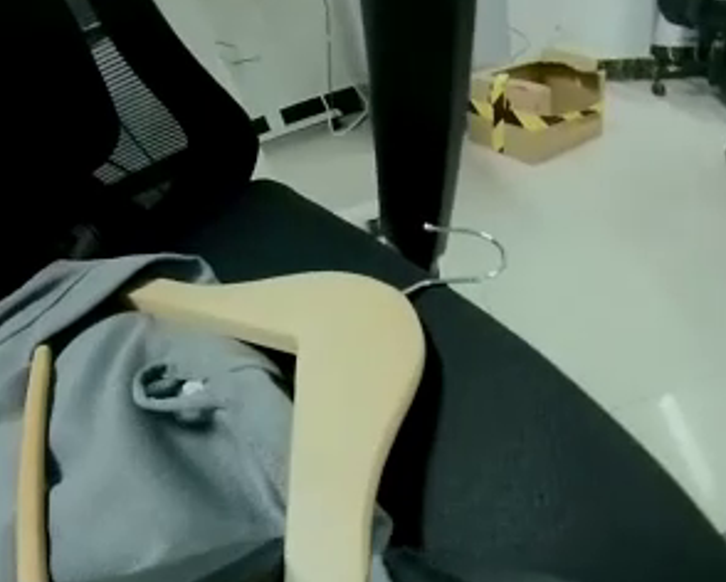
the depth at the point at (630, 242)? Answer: I'd say 80.3 cm.
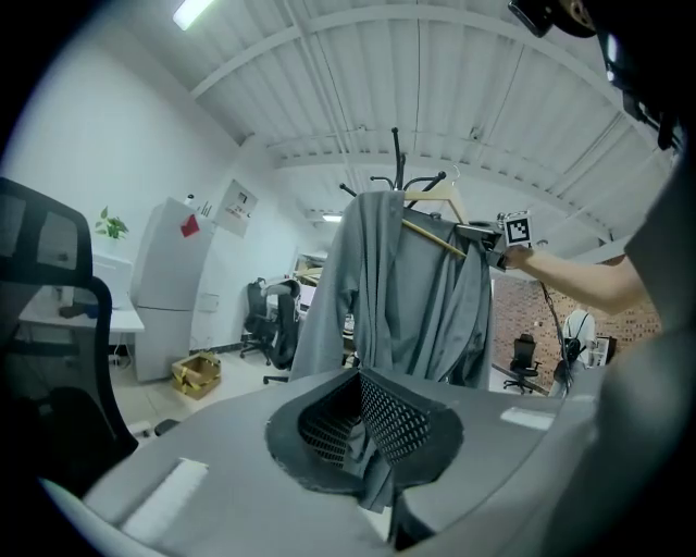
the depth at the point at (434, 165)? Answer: I'd say 150.9 cm.
